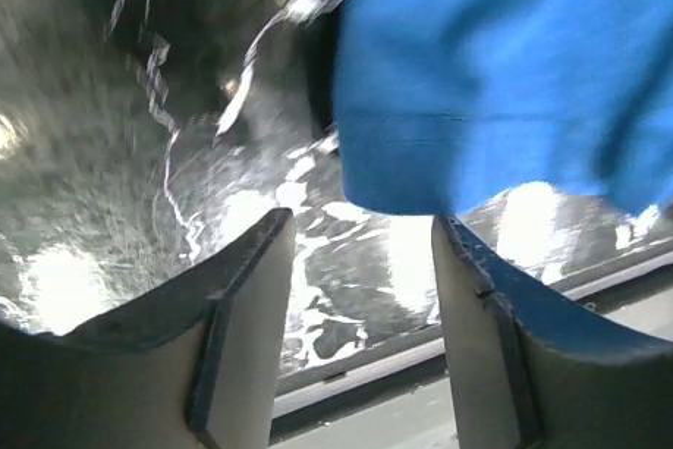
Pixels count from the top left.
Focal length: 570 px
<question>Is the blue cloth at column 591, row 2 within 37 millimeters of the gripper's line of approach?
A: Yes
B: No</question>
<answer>B</answer>
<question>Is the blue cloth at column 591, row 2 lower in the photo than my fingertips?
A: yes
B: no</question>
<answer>B</answer>
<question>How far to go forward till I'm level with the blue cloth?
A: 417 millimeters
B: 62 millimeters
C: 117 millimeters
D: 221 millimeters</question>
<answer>B</answer>
